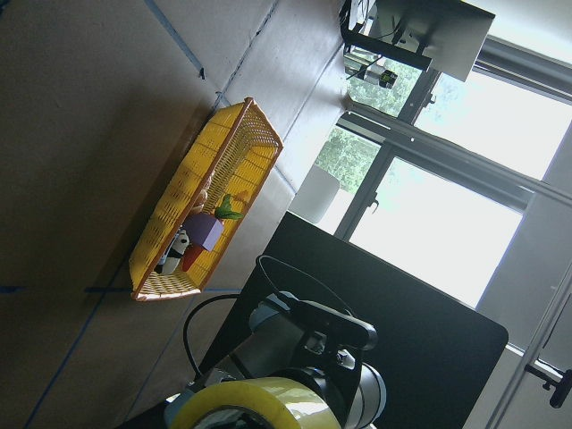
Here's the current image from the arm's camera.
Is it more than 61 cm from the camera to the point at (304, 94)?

yes

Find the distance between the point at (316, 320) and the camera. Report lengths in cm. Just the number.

44.2

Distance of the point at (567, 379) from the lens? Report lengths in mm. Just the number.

1227

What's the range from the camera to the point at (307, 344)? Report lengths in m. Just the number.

0.450

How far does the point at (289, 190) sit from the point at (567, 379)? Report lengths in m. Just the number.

1.028

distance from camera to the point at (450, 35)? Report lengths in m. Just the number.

1.190

